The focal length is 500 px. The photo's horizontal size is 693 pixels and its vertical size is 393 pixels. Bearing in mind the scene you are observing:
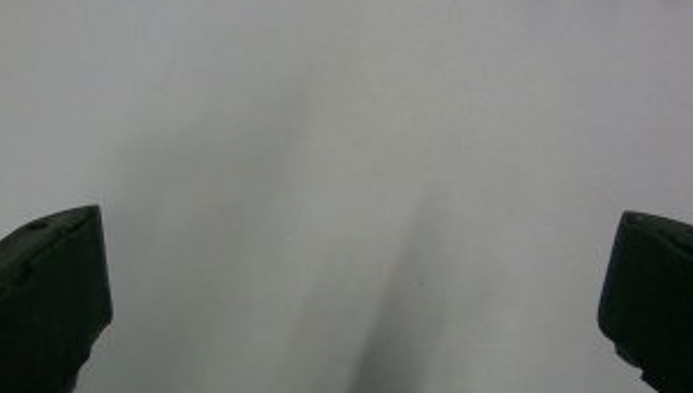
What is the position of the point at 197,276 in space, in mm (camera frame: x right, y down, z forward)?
(-50, 27, 164)

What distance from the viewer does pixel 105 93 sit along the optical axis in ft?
0.61

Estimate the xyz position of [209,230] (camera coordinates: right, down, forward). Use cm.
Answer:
(-4.8, 1.2, 17.0)

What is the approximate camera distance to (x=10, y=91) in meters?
0.18

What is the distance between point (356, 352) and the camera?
0.16m

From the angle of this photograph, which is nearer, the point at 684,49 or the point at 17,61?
the point at 17,61

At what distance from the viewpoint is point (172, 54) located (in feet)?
0.64

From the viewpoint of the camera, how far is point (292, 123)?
18.8cm

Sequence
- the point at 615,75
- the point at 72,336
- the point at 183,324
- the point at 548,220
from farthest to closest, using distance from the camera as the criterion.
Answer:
the point at 615,75 > the point at 548,220 > the point at 183,324 > the point at 72,336

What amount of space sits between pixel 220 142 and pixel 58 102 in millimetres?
66

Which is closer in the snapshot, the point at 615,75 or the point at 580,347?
the point at 580,347

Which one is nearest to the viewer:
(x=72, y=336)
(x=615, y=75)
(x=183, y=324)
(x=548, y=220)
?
(x=72, y=336)

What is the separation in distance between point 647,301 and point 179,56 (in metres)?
0.18

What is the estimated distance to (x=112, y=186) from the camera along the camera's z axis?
174mm

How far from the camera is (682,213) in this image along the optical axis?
186 mm

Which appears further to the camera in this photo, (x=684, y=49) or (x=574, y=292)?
(x=684, y=49)

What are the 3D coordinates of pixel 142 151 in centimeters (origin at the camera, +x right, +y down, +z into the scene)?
(-7.5, -1.7, 17.9)

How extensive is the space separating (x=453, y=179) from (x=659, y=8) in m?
0.12

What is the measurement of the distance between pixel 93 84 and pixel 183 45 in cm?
3.8

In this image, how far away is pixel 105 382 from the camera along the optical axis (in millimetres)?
150

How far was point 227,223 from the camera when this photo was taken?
172 mm

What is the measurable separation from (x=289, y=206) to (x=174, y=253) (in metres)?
0.04

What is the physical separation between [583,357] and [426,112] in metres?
0.10
